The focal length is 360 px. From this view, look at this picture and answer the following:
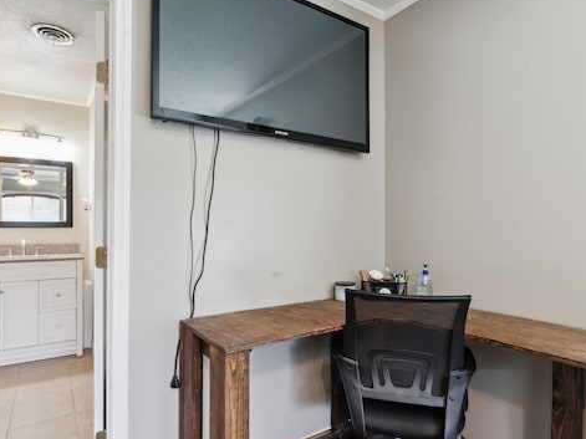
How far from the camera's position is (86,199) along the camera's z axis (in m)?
3.69

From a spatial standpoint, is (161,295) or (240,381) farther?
(161,295)

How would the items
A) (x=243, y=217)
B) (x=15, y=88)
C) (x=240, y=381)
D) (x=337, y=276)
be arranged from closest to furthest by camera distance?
(x=240, y=381) < (x=243, y=217) < (x=337, y=276) < (x=15, y=88)

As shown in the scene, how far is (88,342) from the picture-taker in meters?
3.47

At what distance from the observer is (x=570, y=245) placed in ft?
5.02

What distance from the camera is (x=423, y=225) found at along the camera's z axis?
206 centimetres

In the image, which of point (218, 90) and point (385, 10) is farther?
point (385, 10)

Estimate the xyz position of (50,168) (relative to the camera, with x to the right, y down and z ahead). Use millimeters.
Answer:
(-2497, -524, 3545)

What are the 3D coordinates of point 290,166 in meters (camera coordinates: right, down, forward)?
(-0.02, -0.28, 1.89)

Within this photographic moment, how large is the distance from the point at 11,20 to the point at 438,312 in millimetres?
2925

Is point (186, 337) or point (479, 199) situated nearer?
point (186, 337)

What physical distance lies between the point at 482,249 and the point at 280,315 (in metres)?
1.04

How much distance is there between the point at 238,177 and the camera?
171 centimetres

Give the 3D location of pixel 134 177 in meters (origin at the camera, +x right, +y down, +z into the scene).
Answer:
(-0.64, -0.17, 1.42)

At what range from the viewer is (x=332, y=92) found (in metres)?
2.00

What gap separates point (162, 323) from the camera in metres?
1.48

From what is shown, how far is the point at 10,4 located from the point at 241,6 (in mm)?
1478

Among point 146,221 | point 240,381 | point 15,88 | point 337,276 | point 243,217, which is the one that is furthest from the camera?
point 15,88

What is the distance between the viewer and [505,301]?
1.73 meters

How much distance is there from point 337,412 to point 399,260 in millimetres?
926

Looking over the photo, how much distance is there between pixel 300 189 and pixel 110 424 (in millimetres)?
1345

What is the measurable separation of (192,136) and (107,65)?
1.43 feet

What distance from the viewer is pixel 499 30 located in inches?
68.9
